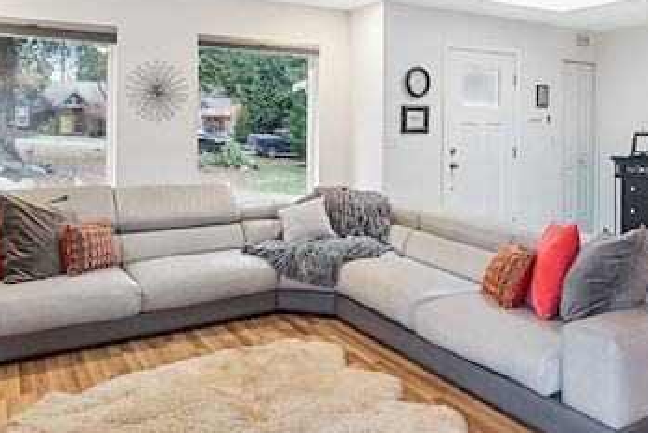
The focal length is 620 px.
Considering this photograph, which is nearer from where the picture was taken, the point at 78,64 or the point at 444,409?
the point at 444,409

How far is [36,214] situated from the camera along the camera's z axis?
389 centimetres

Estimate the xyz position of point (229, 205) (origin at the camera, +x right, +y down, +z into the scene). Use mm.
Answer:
(-726, -88, 4858)

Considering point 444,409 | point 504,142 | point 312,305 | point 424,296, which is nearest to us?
point 444,409

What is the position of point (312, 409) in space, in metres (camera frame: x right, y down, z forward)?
(-0.05, 0.85, 2.78)

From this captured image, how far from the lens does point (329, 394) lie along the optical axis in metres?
2.94

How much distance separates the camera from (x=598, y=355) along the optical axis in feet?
7.57

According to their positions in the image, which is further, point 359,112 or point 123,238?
point 359,112

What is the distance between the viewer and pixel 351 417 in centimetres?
269

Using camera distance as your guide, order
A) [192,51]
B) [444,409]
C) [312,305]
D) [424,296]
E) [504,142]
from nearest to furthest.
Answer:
[444,409]
[424,296]
[312,305]
[192,51]
[504,142]

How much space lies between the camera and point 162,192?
184 inches

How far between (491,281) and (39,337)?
2448 mm

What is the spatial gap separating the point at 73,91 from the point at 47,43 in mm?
383

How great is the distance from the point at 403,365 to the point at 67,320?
1871 millimetres

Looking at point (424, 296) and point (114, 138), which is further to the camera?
point (114, 138)

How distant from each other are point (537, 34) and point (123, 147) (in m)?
4.25

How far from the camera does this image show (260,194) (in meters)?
5.67

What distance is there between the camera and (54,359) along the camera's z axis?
3519 mm

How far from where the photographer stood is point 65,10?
460cm

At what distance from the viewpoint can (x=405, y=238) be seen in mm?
4510

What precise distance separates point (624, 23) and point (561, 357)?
16.6ft

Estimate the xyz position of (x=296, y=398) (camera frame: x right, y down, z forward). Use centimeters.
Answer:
(-12, 84, 291)

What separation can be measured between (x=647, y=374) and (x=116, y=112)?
4052 millimetres
